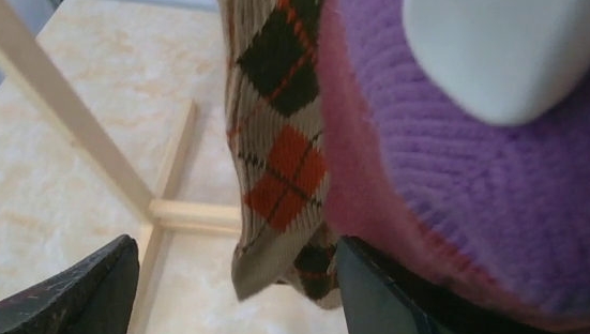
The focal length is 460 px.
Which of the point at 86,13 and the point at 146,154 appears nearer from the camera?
the point at 146,154

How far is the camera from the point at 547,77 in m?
0.06

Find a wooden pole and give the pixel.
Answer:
(12, 60)

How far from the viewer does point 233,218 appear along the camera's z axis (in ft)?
1.30

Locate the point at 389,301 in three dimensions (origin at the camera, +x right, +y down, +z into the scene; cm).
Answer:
(2.0, 2.9, 10.0)

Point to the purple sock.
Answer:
(494, 188)

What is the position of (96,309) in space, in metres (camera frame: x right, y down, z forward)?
(-0.046, 0.033, 0.103)

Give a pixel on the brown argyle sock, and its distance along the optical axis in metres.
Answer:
(269, 81), 0.138 metres

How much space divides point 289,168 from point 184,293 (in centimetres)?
27.8

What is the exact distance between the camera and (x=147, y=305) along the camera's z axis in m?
0.40

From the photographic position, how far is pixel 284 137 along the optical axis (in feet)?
0.51

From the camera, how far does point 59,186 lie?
472 mm

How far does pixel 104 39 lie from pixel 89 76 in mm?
63

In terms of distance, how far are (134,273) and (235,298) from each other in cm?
26.6

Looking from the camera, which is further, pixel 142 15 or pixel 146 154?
pixel 142 15

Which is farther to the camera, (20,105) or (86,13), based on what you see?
(86,13)

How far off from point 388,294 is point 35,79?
243 mm

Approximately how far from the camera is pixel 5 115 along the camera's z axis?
535 millimetres

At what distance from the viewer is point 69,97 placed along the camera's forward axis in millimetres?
284

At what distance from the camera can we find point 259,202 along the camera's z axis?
170mm
